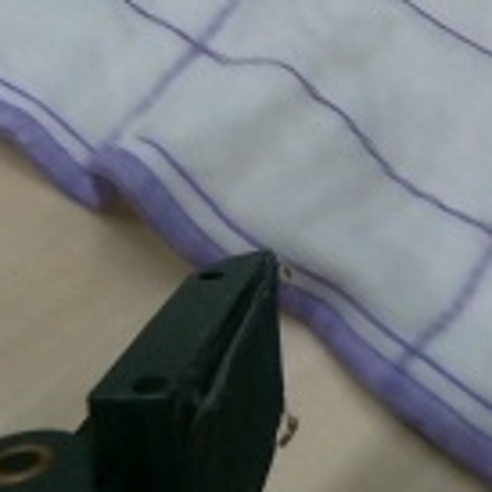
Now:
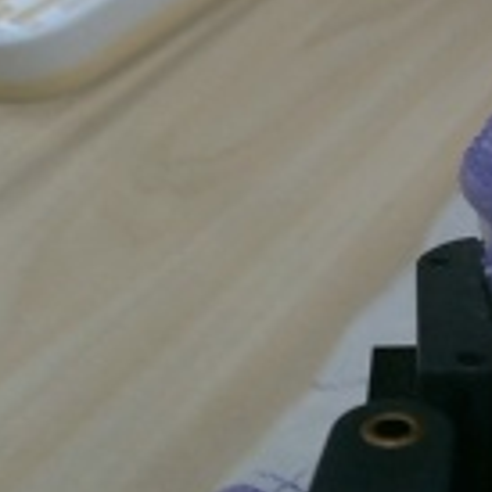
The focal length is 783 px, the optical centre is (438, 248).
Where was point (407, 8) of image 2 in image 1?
out of view
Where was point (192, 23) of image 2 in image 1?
out of view
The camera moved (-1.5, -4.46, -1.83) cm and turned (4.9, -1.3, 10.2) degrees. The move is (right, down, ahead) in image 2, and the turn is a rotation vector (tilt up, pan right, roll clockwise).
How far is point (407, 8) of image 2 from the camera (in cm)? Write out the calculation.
Match in image 1: out of view, so can't triangulate
Estimated depth ≈ 29.6 cm
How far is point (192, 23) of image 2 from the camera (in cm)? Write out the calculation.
Match in image 1: out of view, so can't triangulate
Estimated depth ≈ 29.3 cm
